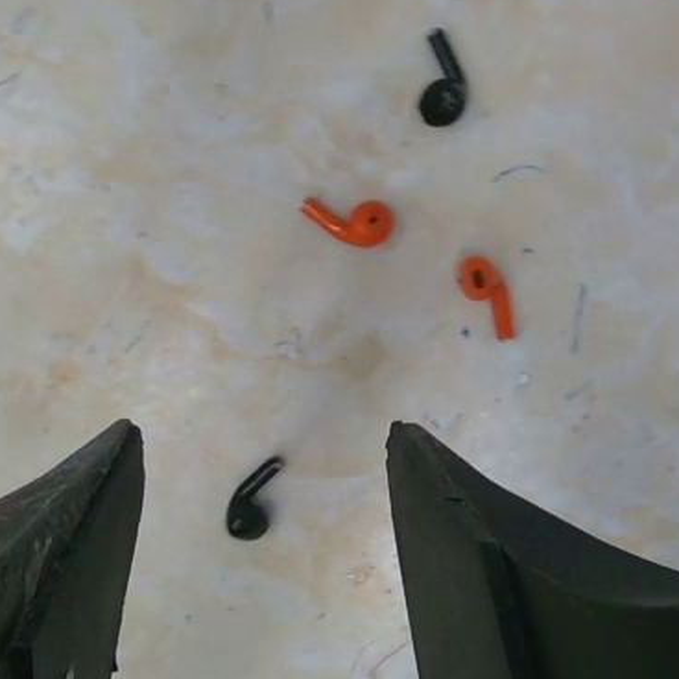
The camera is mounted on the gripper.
What's the left-right separation from the fingertips to the black earbud seen at column 244, row 513, in cm?
Answer:
left by 1.2 centimetres
how much left or right till im lined up with the red-orange earbud seen at column 368, row 227
Give it in cm.
Answer:
right by 3.2 centimetres
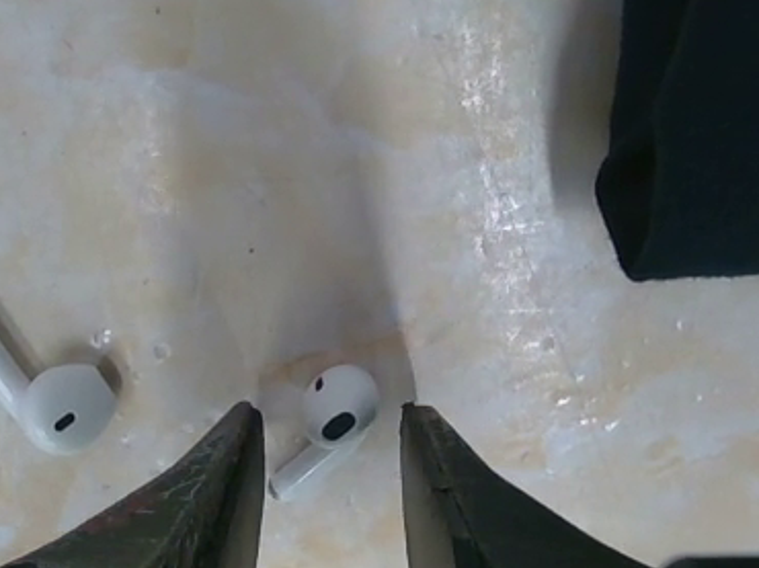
What's the left-right separation from the fingertips to the white earbud seen at column 62, row 409, in cm?
Answer:
left by 4.8 centimetres
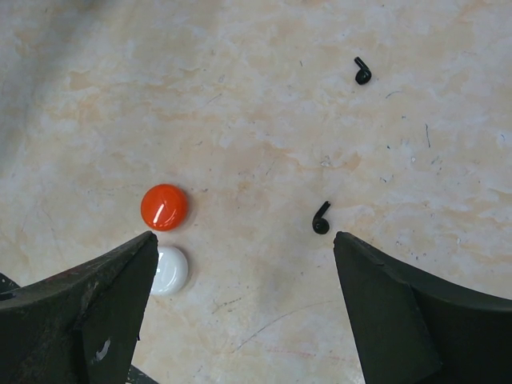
What's the left-right separation from the fingertips to the earbud seen at column 321, row 226, in cm?
Answer:
right by 6.5 centimetres
